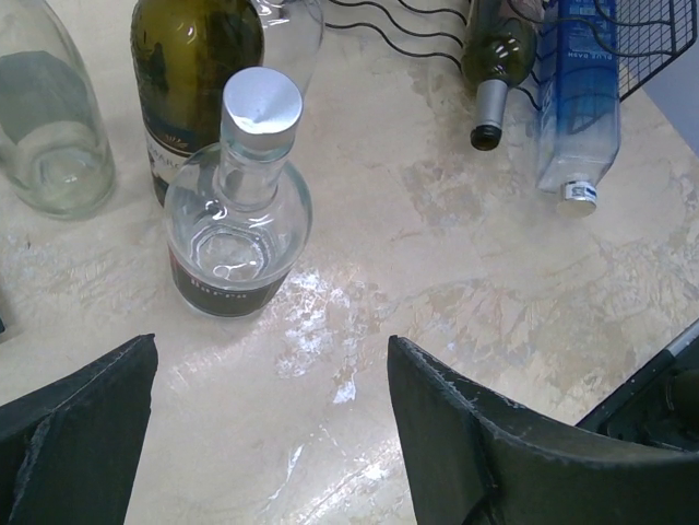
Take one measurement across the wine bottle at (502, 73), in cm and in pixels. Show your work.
Physical size ≈ 6.2 cm
Opposite edges: (462, 68), (525, 77)
Apparent size = √((525 − 462)² + (77 − 68)²) = 64 px
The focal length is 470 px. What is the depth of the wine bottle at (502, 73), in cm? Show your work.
Distance = focal length × physical size / apparent size = 470 × 6.2 / 64 = 45.5 cm
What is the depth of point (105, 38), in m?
0.462
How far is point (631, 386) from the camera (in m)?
0.459
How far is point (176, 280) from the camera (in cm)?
34.2
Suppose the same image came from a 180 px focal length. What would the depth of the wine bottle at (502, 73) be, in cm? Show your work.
Distance = focal length × physical size / apparent size = 180 × 6.2 / 64 = 17.4 cm
